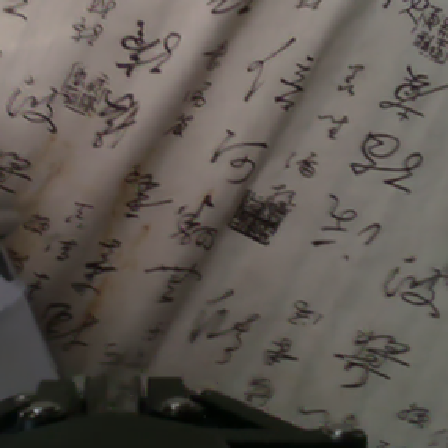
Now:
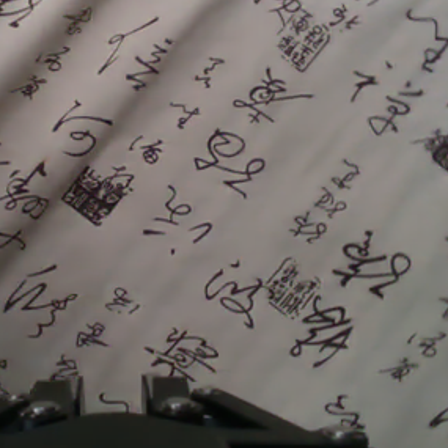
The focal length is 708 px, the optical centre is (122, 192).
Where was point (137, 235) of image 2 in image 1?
[307, 247]
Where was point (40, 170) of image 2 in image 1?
[207, 202]
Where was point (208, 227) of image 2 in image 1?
[376, 227]
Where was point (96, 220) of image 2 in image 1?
[264, 240]
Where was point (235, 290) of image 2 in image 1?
[413, 283]
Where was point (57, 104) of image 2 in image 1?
[208, 137]
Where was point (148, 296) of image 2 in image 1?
[329, 304]
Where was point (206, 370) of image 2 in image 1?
[399, 365]
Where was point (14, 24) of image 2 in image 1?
[156, 70]
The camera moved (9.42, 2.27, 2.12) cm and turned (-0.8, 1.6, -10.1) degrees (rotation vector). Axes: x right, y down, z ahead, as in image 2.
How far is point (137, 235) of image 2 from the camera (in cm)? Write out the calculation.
Same point in image 1: (307, 247)
Lens distortion: small
Corrected for the turn = (307, 247) rotated by (0.8, -1.6, 10.1) degrees = (274, 266)
Shift in x = 274 − 137 = 137 px
Pixels from centre = 274 − 122 = 152 px
Depth = (focal length × move right − pixels from centre × move ahead) / shift = (708 × 9.42 − 152 × 2.12) / 137 = (6669.36 − 322.24) / 137 = 6347.12 / 137 = 46.3 cm
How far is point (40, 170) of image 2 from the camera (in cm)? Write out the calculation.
Same point in image 1: (207, 202)
Lens distortion: small
Corrected for the turn = (207, 202) rotated by (0.8, -1.6, 10.1) degrees = (185, 205)
Shift in x = 185 − 40 = 145 px
Pixels from centre = 185 − 122 = 63 px
Depth = (focal length × move right − pixels from centre × move ahead) / shift = (708 × 9.42 − 63 × 2.12) / 145 = (6669.36 − 133.56) / 145 = 6535.8 / 145 = 45.1 cm
